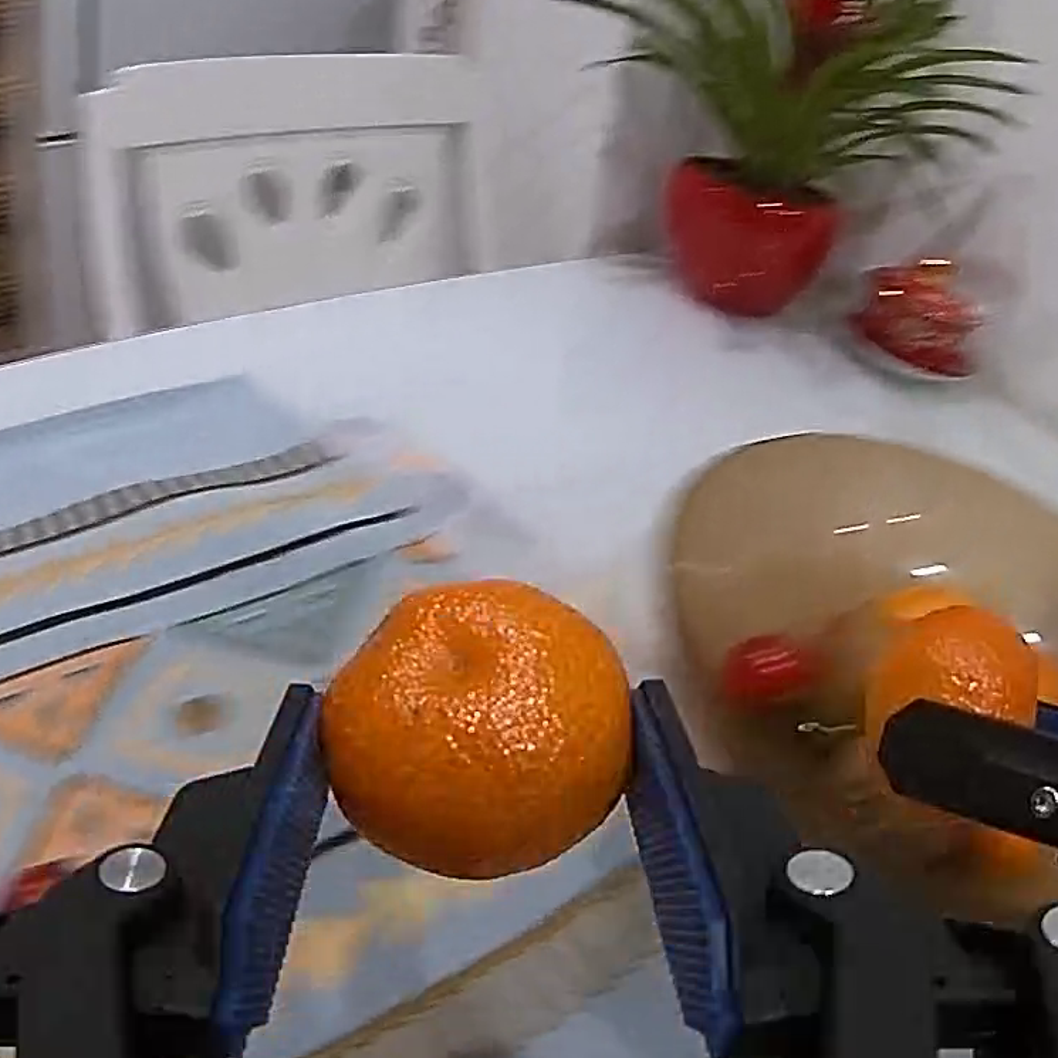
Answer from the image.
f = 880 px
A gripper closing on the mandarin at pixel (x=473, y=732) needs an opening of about 40 mm.
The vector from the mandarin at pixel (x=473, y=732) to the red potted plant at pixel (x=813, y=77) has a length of 643 mm.
